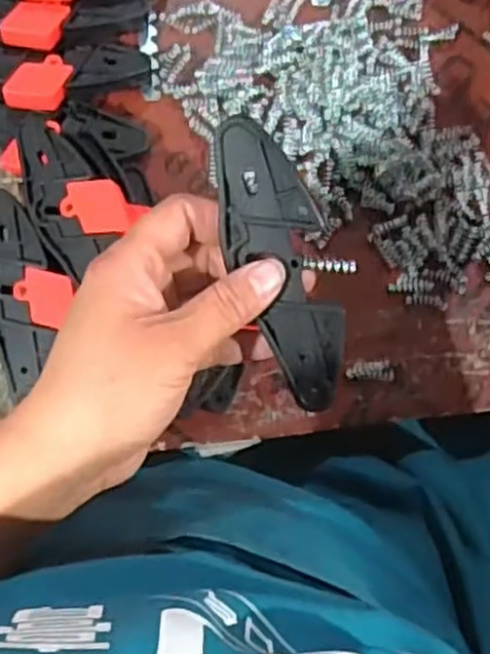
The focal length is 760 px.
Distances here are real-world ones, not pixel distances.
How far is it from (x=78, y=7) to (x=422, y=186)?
0.797 ft

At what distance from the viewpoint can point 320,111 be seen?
1.614ft

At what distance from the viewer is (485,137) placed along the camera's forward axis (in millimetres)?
511

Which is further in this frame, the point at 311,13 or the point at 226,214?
the point at 311,13

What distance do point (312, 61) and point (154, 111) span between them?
10.6 cm

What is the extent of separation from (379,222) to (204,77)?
14.5 centimetres

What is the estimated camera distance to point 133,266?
30.0 centimetres

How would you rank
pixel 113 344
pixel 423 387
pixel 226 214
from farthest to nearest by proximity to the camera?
pixel 423 387, pixel 226 214, pixel 113 344

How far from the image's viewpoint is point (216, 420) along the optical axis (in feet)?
1.533

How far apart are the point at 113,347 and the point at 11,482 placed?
0.208ft

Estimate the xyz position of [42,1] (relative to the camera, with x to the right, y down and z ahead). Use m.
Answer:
(-0.125, -0.199, 0.472)

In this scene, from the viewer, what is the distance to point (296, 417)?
1.541 feet

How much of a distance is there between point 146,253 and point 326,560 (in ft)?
0.539

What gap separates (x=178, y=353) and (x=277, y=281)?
0.180 ft

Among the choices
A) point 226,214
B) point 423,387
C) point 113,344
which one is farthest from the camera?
point 423,387

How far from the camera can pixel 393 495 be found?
1.552 ft

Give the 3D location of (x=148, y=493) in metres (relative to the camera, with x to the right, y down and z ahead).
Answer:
(-0.048, 0.083, 0.374)

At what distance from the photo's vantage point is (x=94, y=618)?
0.647 feet

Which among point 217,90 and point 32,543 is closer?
point 32,543

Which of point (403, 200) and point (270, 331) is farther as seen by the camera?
point (403, 200)

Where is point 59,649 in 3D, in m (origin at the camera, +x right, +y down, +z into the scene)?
(-0.045, 0.079, 0.182)

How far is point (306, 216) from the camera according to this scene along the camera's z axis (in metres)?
0.310

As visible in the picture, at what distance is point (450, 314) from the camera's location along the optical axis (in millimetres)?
492
